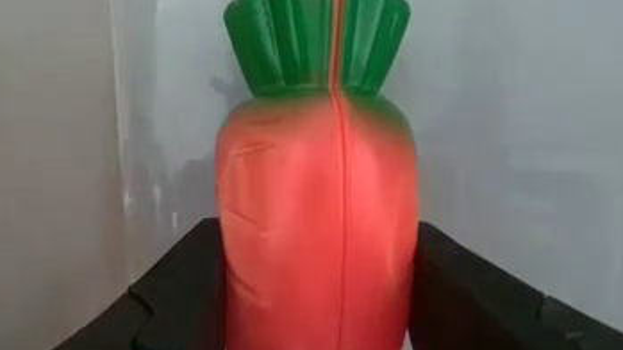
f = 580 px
(1) the surface at <304, 161> vs the surface at <409, 54>, which is further away
Solution: The surface at <409, 54> lies farther out.
(2) depth of the surface at <461, 152>
Solution: About 12.1 centimeters.
(3) How much distance separates the camera from the surface at <589, 252>?
Solution: It's roughly 12.3 centimeters from the lens.
(4) Can you tell me whether the surface at <375, 131> or the surface at <134, 36> is closer to the camera?
Solution: Looks like the surface at <375, 131>.
(5) How far away from the viewer does the surface at <547, 41> sit?
Solution: I'd say 11.8 centimeters.
(6) What's the straight distance from the surface at <375, 131> over to the surface at <547, 41>?
Solution: roughly 5.1 centimeters
